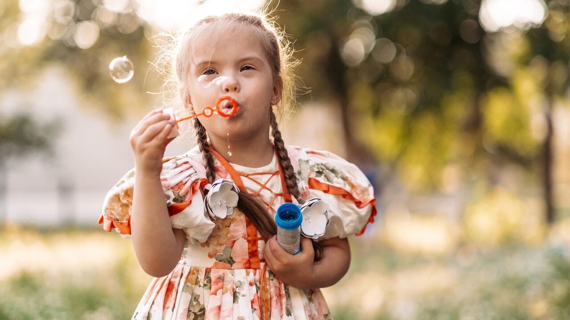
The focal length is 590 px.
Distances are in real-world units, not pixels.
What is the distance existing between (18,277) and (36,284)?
0.22 meters

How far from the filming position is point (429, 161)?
447 inches

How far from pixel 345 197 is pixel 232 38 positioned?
2.23ft

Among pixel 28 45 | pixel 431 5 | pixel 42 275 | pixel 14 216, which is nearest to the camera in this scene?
pixel 42 275

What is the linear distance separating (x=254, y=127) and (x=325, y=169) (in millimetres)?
408

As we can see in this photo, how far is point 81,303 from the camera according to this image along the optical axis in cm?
465

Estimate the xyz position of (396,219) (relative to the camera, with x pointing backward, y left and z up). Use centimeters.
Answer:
(-1397, -264, -142)

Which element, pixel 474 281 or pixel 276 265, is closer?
pixel 276 265

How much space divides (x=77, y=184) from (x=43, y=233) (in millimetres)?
14076

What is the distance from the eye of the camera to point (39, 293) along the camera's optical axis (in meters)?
4.96

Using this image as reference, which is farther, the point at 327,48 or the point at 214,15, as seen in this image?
the point at 327,48

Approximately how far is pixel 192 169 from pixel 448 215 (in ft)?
45.4

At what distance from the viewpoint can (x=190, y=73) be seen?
1.80 meters

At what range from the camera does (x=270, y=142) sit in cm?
204

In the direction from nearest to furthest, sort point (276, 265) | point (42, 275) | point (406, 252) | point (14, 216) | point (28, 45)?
point (276, 265) < point (42, 275) < point (406, 252) < point (28, 45) < point (14, 216)

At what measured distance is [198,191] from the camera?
67.2 inches

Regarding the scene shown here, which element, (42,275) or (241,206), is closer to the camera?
(241,206)

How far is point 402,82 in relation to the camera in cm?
869

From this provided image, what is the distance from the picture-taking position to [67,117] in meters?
15.2

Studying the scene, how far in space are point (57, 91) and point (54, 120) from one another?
13.9 meters

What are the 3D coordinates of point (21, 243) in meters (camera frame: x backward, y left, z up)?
(-6.50, 2.92, -0.93)

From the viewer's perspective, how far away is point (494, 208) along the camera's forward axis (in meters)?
9.57

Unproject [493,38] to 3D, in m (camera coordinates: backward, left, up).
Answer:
(-8.05, -2.86, 1.66)
